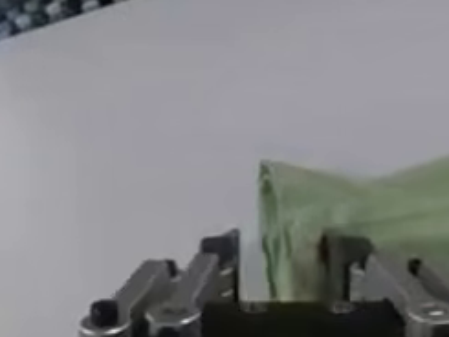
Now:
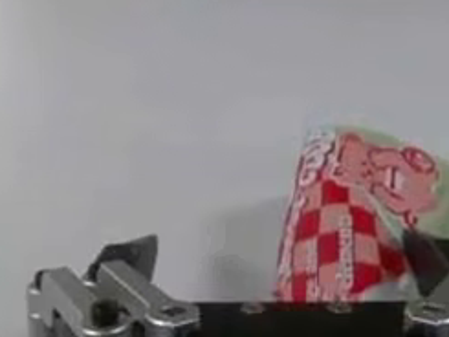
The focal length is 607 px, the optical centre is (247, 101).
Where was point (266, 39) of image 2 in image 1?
[194, 36]
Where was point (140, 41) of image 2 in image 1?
[89, 79]
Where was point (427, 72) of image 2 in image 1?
[334, 12]
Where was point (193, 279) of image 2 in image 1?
[171, 246]
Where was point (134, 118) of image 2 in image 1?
[99, 143]
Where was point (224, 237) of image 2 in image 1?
[189, 207]
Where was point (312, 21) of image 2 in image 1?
[230, 5]
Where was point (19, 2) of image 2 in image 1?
out of view
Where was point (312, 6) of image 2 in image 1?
out of view
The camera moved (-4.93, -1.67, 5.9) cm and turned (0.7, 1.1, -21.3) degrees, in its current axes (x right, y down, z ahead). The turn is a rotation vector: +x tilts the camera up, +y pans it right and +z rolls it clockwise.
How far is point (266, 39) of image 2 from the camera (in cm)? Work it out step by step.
Same point in image 1: (194, 36)
Lens distortion: small
Corrected for the turn = (194, 36) rotated by (-0.7, -1.1, 21.3) degrees = (208, 26)
Parallax in x = 208 - 266 = -58 px
Pixels from centre = 208 - 247 = -39 px
Depth = (focal length * move right - pixels from centre * move ahead) / parallax = (607 * (-4.93) - (-39) * 5.9) / (-58) = (-2992.51 - (-230.1)) / (-58) = -2762.41 / (-58) = 47.6 cm
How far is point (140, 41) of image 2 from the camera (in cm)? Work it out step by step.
Same point in image 1: (89, 79)
Lens distortion: small
Corrected for the turn = (89, 79) rotated by (-0.7, -1.1, 21.3) degrees = (94, 28)
Parallax in x = 94 - 140 = -46 px
Pixels from centre = 94 - 247 = -153 px
Depth = (focal length * move right - pixels from centre * move ahead) / parallax = (607 * (-4.93) - (-153) * 5.9) / (-46) = (-2992.51 - (-902.7)) / (-46) = -2089.81 / (-46) = 45.4 cm
